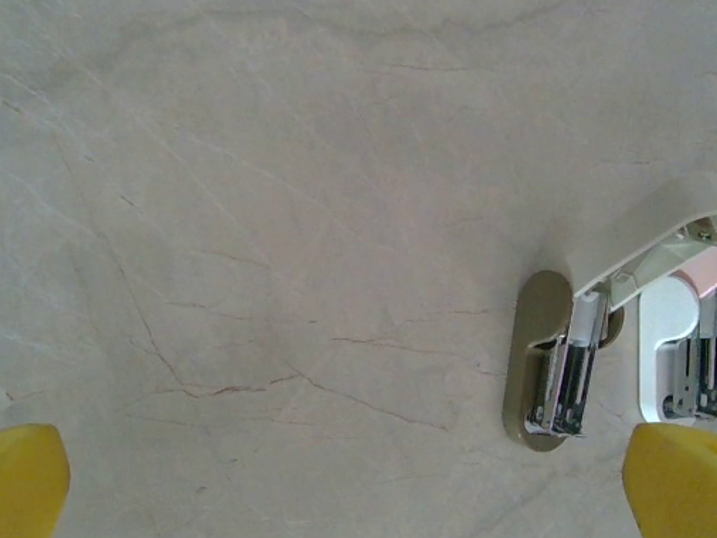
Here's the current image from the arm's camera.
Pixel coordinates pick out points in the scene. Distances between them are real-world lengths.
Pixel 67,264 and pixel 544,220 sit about 170mm from each other.
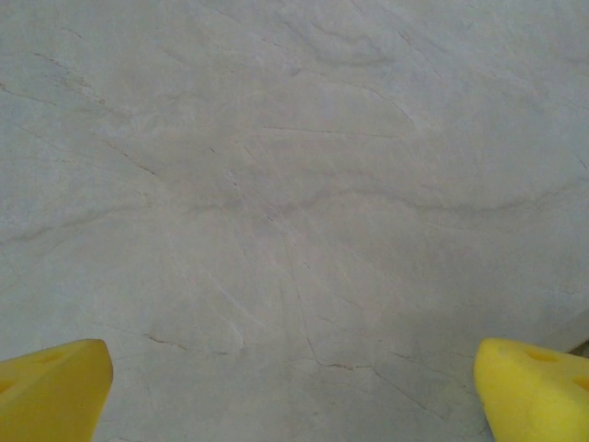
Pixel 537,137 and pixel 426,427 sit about 250mm from each other.
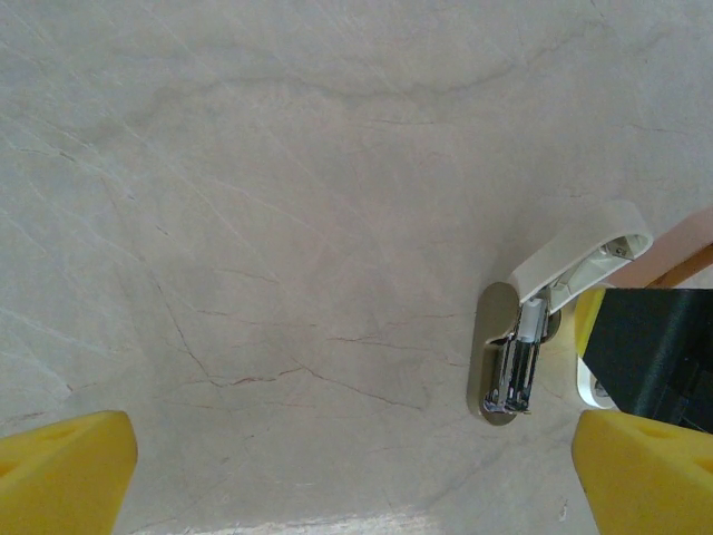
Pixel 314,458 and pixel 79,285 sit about 111mm from each other.
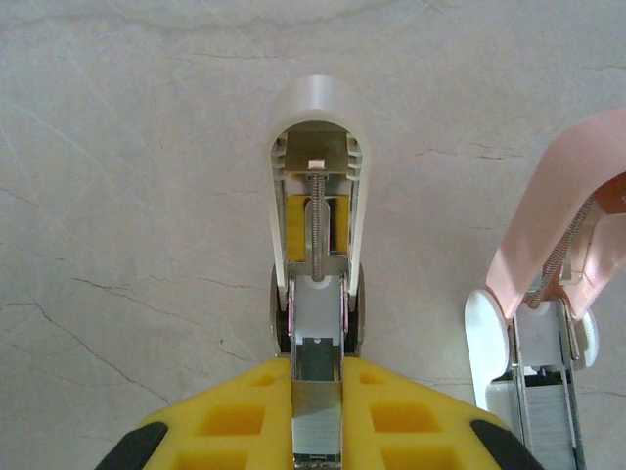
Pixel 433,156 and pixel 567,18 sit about 82mm from each other.
